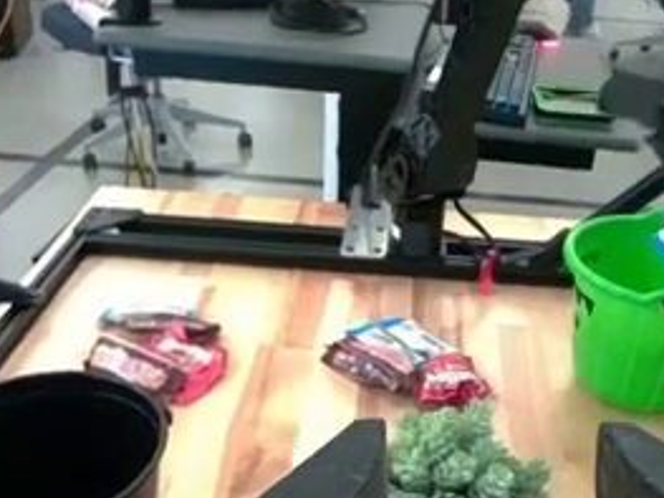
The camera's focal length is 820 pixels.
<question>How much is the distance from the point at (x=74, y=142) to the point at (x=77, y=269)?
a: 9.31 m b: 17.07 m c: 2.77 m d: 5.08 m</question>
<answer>c</answer>
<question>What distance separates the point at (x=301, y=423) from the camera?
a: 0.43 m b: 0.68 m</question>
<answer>b</answer>
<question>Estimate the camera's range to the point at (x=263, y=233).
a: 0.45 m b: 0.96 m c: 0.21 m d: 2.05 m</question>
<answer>b</answer>
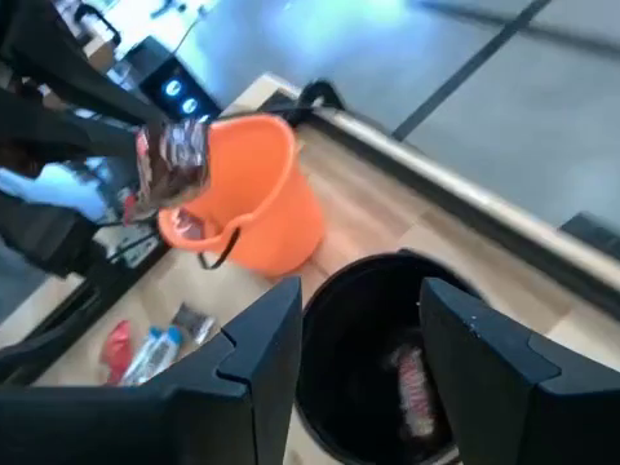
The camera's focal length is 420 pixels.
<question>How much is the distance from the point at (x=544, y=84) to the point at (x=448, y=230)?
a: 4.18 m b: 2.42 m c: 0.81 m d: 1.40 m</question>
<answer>d</answer>
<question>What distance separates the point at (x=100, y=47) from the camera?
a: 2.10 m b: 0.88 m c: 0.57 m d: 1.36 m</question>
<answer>d</answer>
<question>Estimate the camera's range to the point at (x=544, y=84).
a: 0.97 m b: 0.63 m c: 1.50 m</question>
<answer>c</answer>
